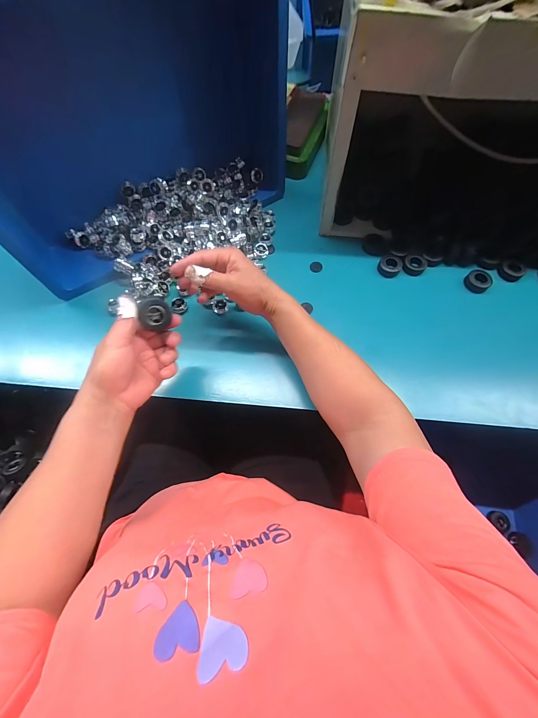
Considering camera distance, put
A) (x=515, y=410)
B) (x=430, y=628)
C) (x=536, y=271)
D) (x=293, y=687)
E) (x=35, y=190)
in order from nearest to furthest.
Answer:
1. (x=293, y=687)
2. (x=430, y=628)
3. (x=35, y=190)
4. (x=536, y=271)
5. (x=515, y=410)

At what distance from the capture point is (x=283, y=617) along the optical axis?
0.594ft

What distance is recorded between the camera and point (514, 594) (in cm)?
18.2

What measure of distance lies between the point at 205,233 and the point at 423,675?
0.545 m

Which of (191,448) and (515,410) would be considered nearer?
(191,448)

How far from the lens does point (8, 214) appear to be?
1.395ft

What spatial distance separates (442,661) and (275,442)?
0.404 meters

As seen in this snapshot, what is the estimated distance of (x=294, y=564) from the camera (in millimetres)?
219

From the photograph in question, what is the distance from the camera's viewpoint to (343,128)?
1.256ft

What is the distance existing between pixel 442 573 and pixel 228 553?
0.158m

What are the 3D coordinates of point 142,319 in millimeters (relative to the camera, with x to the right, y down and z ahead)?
(-140, -44, 318)

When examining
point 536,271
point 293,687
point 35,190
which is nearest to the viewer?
point 293,687

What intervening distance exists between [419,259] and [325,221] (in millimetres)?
178

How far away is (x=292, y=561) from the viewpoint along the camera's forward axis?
0.221 m

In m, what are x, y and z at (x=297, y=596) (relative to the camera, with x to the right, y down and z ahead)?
(0.019, 0.160, 0.194)

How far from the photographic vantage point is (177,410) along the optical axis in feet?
1.846

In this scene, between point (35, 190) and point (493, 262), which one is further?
point (493, 262)

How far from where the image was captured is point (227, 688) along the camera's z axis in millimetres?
149

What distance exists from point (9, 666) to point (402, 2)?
25.10 inches

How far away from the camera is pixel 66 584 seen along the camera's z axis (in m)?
0.257

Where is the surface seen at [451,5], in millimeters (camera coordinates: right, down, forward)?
(192, -373, 303)

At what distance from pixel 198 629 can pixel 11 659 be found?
0.423 ft

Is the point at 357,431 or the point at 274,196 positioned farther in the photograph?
the point at 274,196
